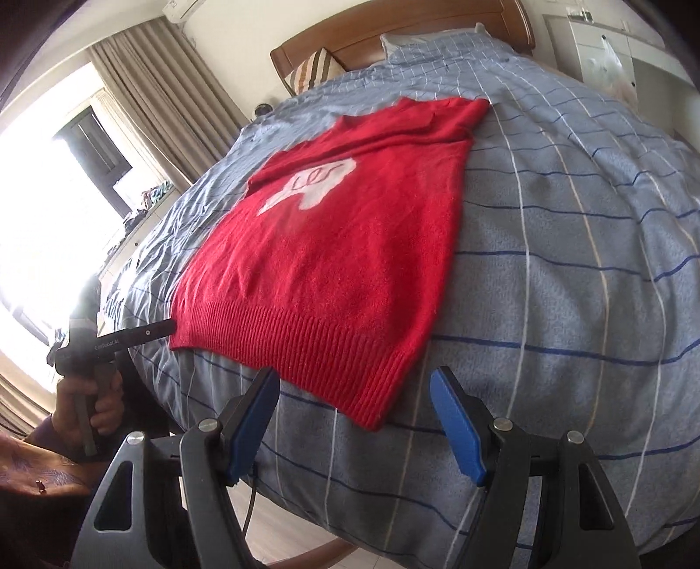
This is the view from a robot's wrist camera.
Which object, the spot at pixel (274, 268) or the spot at pixel (413, 517), has more distance to the camera?

the spot at pixel (274, 268)

Which object, the spot at pixel (368, 122) or the spot at pixel (163, 191), has more distance to the camera?

the spot at pixel (163, 191)

Which object, the spot at pixel (382, 81) or the spot at pixel (288, 358), has more distance to the camera?

the spot at pixel (382, 81)

Say the depth of the spot at pixel (323, 432).

around 14.6 centimeters

How much is the distance from the spot at pixel (413, 517) to the spot at pixel (368, 122)?

around 49.8 centimeters

